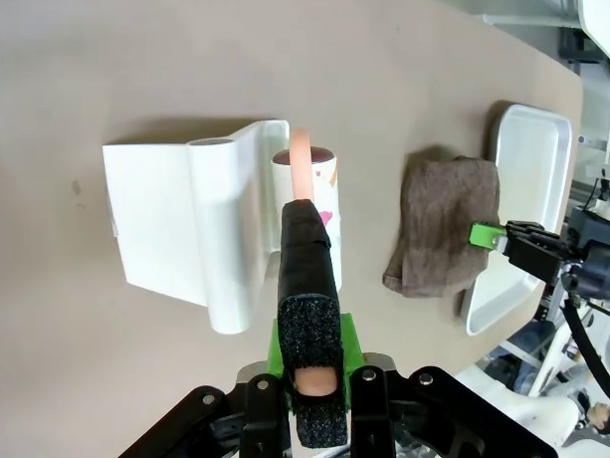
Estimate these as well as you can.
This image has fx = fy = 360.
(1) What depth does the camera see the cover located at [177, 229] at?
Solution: 0.206 m
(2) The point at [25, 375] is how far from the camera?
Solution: 0.217 m
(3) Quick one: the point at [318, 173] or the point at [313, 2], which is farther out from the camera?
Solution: the point at [313, 2]
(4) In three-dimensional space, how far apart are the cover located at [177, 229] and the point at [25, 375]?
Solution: 0.198 m
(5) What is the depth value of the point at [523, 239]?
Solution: 0.300 m
